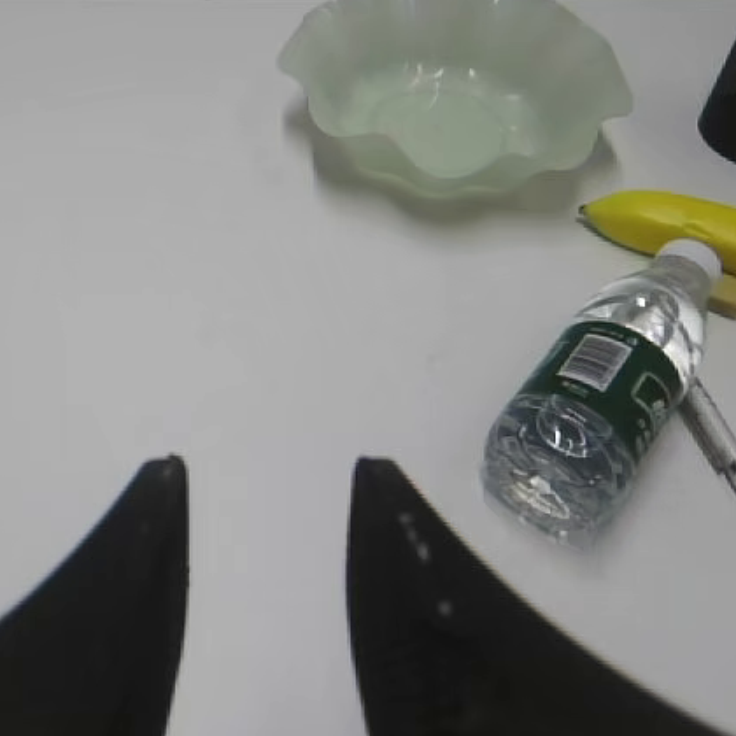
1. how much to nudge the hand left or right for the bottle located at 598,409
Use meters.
0.140 right
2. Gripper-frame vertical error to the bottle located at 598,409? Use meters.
0.099 down
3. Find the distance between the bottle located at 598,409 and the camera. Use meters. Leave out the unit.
0.355
